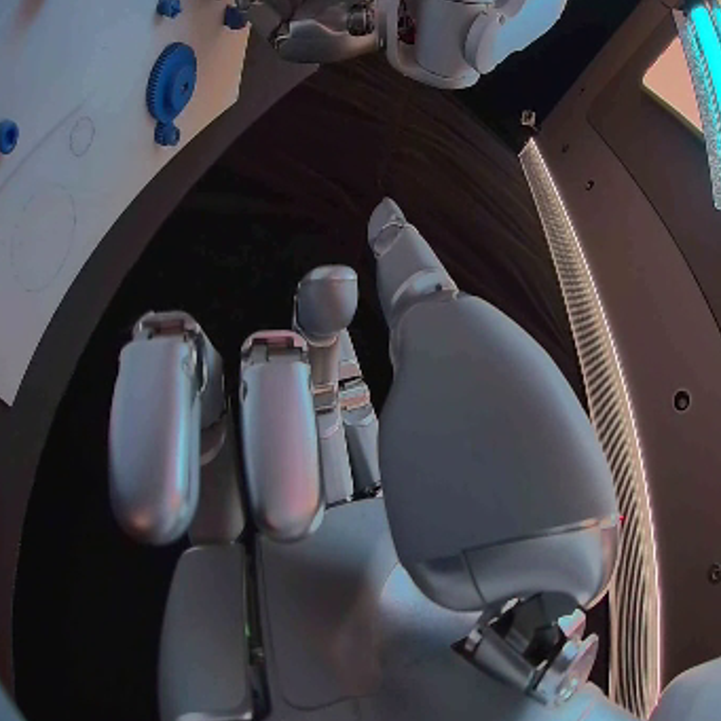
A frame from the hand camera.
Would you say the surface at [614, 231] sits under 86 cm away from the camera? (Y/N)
N.
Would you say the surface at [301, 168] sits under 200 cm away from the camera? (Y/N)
Y.
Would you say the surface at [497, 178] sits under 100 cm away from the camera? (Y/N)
N.
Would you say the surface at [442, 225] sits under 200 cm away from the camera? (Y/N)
Y.
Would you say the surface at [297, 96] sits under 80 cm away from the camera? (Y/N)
N.
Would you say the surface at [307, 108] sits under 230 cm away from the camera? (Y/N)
Y.
